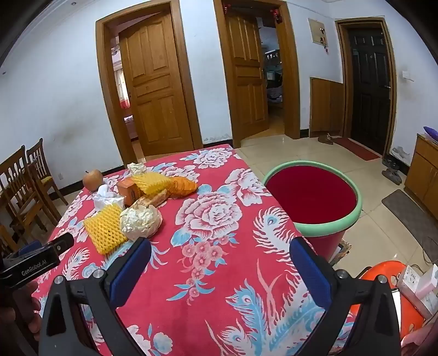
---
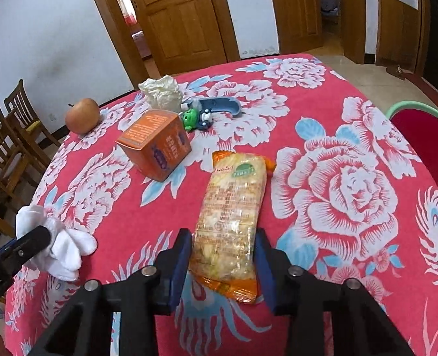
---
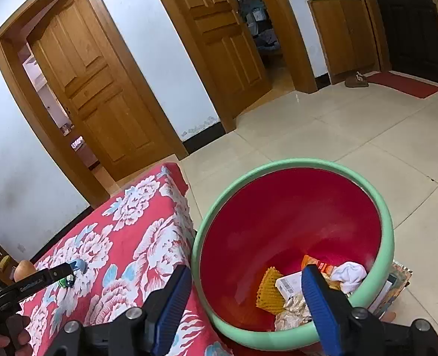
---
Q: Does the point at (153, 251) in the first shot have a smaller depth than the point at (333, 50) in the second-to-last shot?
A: yes
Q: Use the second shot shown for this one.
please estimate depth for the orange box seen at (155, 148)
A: 159 mm
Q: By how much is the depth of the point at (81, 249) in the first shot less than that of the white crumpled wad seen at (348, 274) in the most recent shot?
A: 85 mm
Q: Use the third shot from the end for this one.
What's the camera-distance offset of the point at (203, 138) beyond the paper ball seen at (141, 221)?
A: 1620 mm
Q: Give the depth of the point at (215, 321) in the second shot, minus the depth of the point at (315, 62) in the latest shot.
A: -1718 mm
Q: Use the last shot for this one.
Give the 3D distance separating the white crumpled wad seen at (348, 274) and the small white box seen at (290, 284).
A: 111 mm
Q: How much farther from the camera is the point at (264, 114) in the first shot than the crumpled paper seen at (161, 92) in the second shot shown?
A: 2177 mm
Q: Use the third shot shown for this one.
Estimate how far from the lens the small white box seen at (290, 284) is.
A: 370 mm
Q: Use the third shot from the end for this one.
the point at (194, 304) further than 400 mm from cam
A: no
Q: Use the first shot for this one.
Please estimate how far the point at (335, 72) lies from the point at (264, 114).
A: 1421 mm
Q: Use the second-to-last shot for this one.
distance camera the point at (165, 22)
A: 1436 mm
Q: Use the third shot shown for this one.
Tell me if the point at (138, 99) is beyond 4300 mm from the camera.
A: no
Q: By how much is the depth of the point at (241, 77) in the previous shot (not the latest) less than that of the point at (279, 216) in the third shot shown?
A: 69 mm
